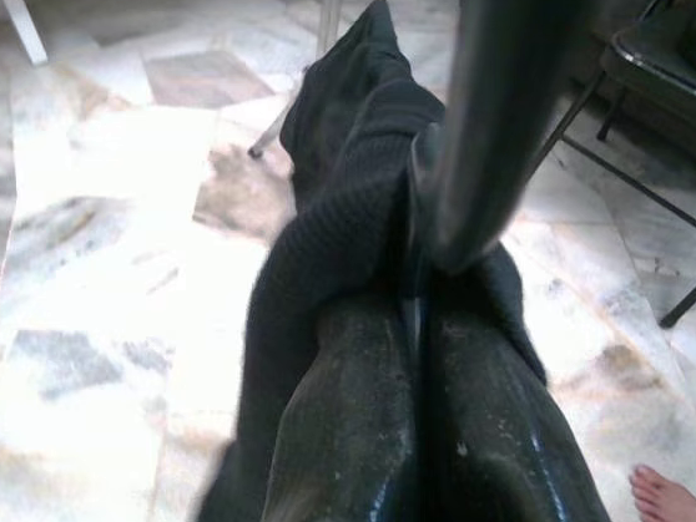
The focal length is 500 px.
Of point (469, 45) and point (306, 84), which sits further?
point (306, 84)

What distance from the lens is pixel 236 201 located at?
1032 millimetres

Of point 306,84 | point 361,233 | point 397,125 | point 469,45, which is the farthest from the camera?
point 306,84

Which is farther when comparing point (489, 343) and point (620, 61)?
point (620, 61)

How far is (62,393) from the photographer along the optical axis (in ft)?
2.519

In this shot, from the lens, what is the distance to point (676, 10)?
2.871 feet

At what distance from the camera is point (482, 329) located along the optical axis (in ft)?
0.224

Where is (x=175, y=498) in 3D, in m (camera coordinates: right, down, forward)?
(-0.242, 0.334, 0.693)

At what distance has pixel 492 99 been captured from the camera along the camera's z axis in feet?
0.190

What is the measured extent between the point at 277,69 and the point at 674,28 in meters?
0.899

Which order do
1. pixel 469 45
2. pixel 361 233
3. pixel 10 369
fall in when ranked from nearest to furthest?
pixel 469 45 < pixel 361 233 < pixel 10 369

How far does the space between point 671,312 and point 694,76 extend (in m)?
0.435

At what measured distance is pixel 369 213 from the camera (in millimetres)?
79

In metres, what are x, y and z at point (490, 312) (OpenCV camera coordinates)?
(0.021, 0.007, 0.071)

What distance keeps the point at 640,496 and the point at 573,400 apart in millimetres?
170

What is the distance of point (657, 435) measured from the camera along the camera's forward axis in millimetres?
817

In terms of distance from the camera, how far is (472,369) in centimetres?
6.2

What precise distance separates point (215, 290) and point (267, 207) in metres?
0.221

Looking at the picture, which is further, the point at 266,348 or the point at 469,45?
the point at 266,348

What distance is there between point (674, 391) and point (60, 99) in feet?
4.692

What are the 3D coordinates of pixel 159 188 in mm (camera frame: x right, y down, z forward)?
(-387, -148, 1035)

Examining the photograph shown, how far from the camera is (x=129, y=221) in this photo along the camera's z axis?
0.977m

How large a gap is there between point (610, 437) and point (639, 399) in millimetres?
101
